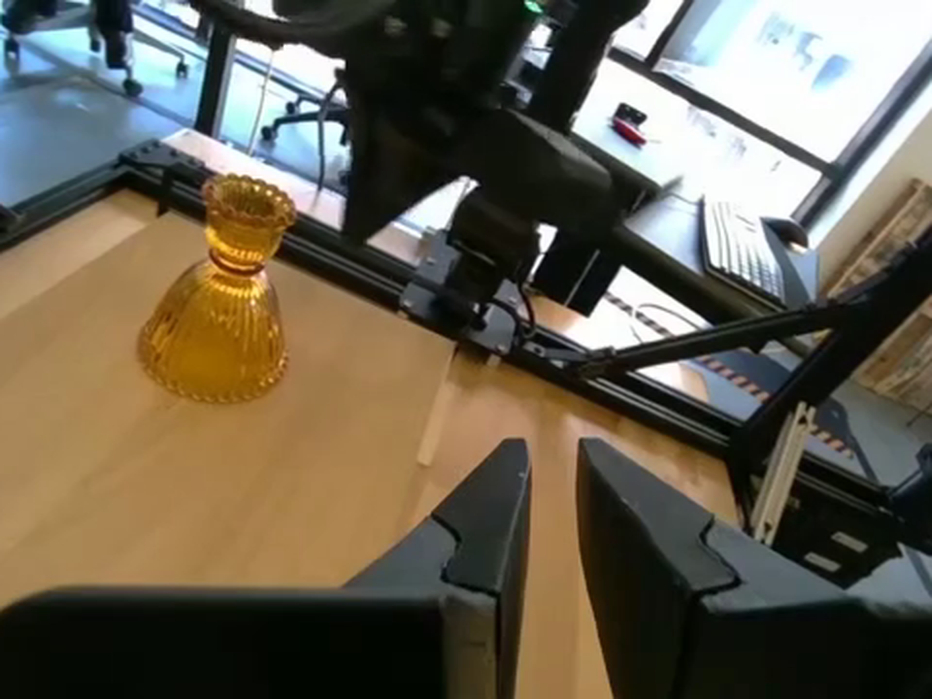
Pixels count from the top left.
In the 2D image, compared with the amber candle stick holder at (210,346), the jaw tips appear lower.
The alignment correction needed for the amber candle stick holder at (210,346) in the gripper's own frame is 14.0 centimeters to the left and 3.9 centimeters down.
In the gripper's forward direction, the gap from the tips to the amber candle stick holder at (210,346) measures 17.5 centimeters.
